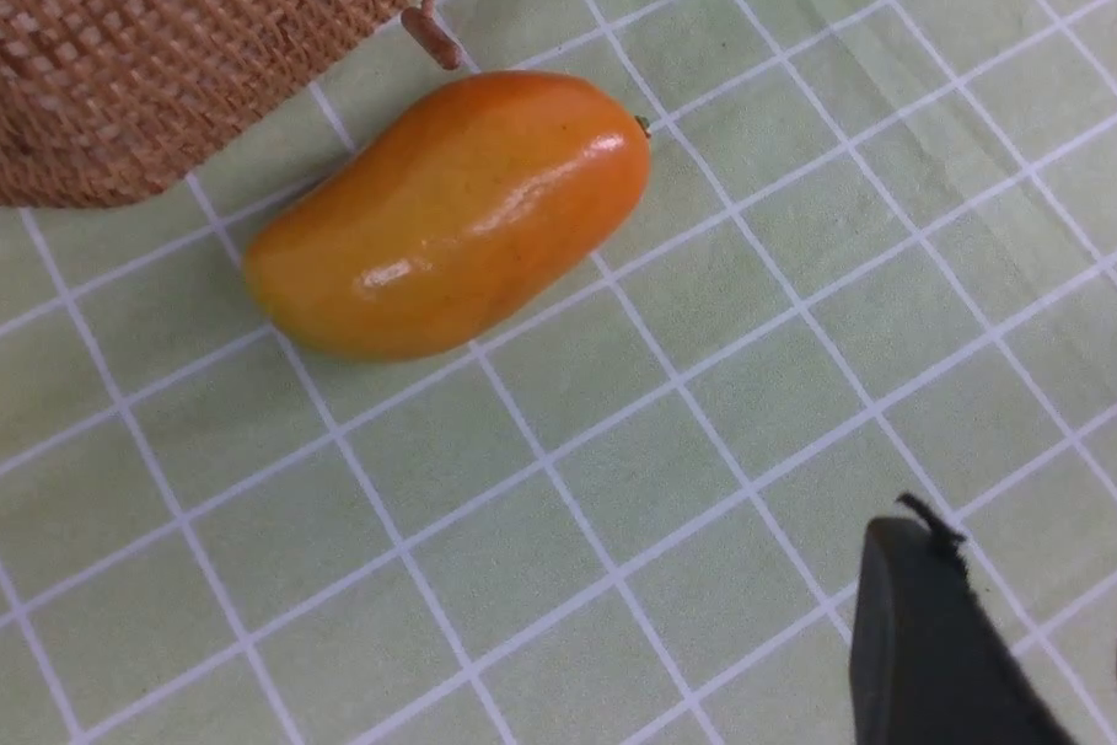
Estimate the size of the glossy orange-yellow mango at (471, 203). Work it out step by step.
Physical span ≈ 10.7 cm
Edges: (302, 343), (604, 94)
Span in the image = √((604 − 302)² + (343 − 94)²) = 391 px
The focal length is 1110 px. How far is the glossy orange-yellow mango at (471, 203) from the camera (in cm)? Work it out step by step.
Depth = focal length × physical span / span in the image = 1110 × 10.7 / 391 = 30.4 cm
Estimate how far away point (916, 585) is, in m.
0.098
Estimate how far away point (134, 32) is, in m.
0.281
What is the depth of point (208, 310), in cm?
33.1
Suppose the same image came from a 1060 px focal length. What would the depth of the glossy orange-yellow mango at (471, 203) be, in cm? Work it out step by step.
Depth = focal length × physical span / span in the image = 1060 × 10.7 / 391 = 29.0 cm
